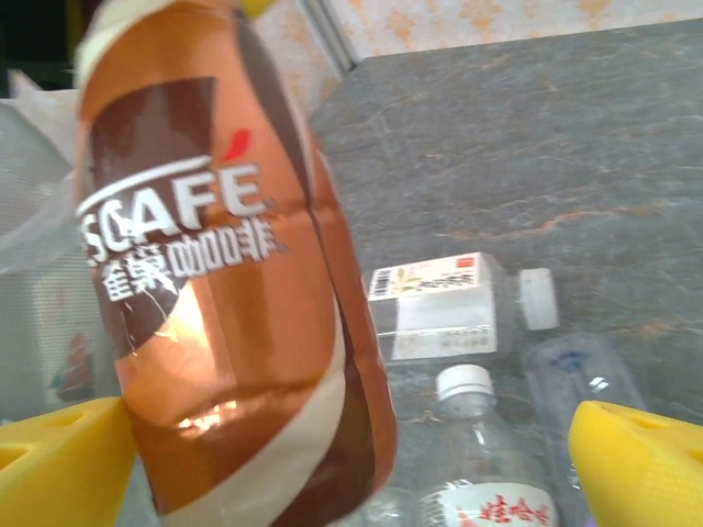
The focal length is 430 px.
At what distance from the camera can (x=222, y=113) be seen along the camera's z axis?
0.275 ft

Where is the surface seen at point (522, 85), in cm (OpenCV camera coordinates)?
(18.7, -19.7, 47.9)

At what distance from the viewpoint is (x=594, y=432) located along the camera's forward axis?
0.085 m

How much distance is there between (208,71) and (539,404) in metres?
0.261

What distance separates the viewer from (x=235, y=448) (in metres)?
0.075

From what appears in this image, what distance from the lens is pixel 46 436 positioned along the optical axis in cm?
7.3

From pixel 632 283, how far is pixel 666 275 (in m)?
0.020

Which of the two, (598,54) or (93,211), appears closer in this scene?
(93,211)

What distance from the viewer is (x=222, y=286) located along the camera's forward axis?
7.9cm

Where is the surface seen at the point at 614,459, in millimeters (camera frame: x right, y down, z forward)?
(48, 37, 79)

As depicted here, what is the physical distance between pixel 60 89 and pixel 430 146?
0.409 m

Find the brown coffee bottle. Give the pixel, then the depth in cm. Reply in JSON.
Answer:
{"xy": [232, 306], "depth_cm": 7.8}

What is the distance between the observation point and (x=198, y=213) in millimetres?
80

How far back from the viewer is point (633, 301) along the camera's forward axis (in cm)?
27.7

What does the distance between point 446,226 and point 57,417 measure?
352 mm

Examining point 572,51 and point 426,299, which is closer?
point 426,299

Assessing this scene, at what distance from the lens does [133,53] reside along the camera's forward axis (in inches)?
3.28

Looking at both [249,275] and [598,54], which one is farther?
[598,54]
